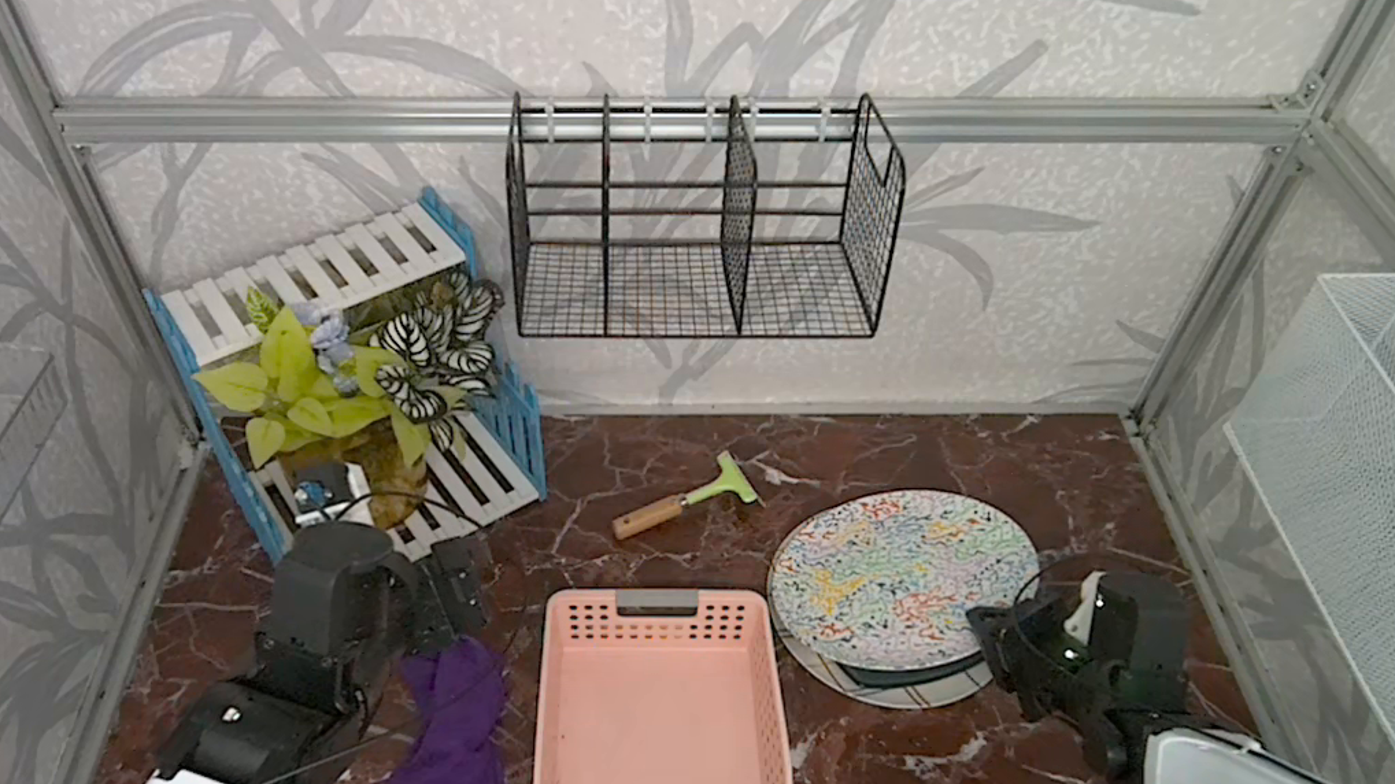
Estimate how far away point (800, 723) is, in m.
0.972
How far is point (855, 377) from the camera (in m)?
1.243
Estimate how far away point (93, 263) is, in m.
1.056
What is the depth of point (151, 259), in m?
1.094
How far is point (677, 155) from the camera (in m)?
1.022
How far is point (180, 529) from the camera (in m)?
1.141
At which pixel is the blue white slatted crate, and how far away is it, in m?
(196, 318), 0.926 m
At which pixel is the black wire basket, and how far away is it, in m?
(624, 219), 1.076 m
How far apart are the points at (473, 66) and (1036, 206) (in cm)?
59.8
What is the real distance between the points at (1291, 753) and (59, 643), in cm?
123.2
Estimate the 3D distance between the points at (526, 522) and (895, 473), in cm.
43.3
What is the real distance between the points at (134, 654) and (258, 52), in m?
0.606
